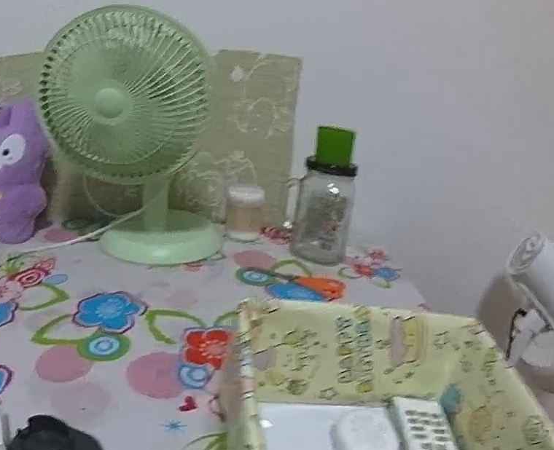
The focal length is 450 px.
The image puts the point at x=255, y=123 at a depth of 69.5 centimeters.
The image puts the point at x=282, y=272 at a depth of 58.4 centimeters.
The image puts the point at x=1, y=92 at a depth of 60.7 centimeters.
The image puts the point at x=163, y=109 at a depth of 45.9 centimeters.
